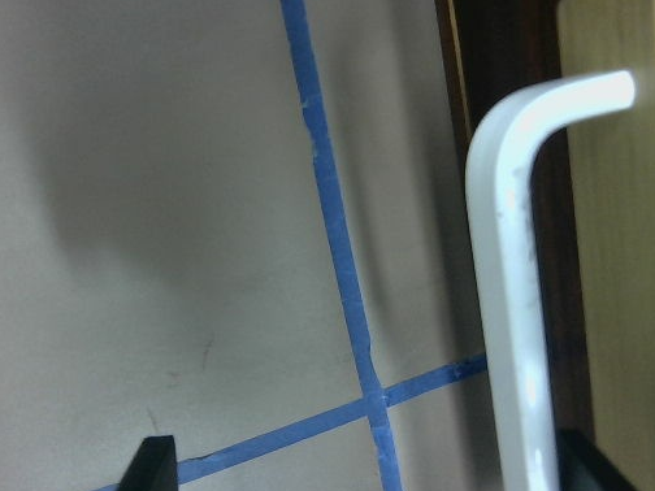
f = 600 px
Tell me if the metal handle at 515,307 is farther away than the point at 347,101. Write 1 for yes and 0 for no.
0
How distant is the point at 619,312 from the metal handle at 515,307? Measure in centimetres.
4.9 centimetres
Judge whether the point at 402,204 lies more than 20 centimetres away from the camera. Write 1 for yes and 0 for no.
1
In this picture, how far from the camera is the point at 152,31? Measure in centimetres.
23.4 centimetres
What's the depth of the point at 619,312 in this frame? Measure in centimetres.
17.8 centimetres
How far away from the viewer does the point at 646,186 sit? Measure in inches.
6.3 inches
